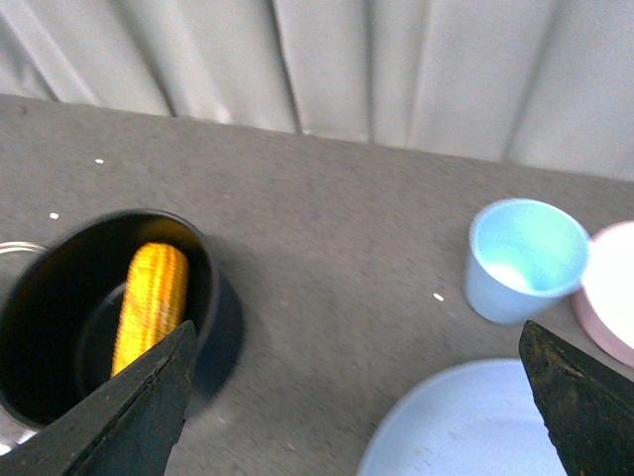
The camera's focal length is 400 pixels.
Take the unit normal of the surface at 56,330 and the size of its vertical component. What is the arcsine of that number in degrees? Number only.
1

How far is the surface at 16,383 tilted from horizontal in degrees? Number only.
83

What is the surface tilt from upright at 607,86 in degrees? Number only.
0

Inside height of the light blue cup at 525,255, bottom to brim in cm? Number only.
7

